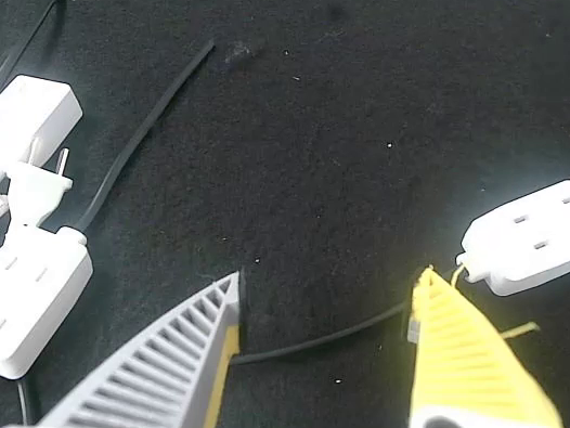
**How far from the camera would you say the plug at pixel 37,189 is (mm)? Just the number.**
205

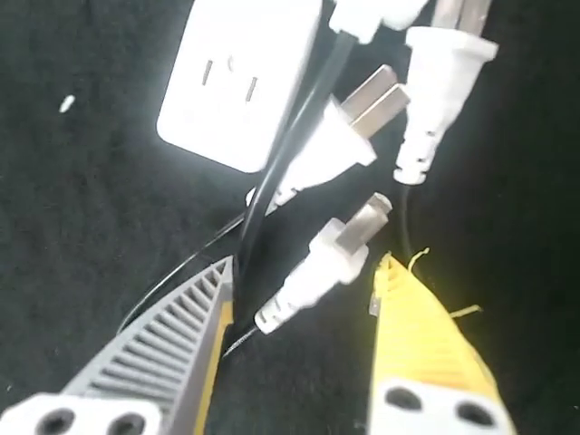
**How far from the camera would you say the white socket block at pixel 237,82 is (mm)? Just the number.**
99

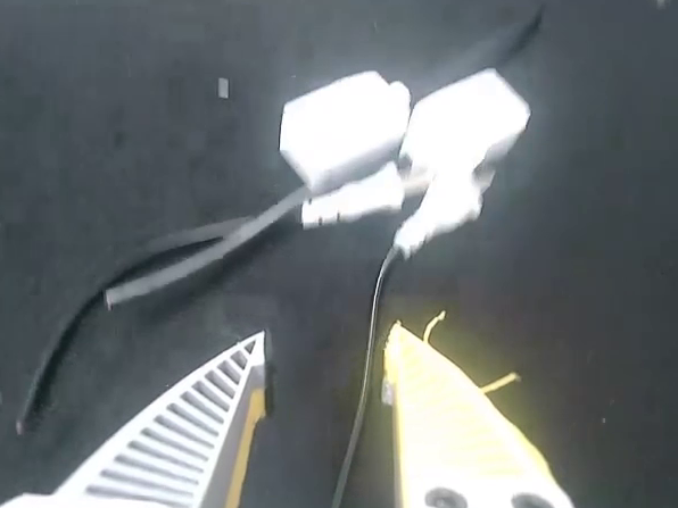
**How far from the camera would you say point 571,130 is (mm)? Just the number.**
256

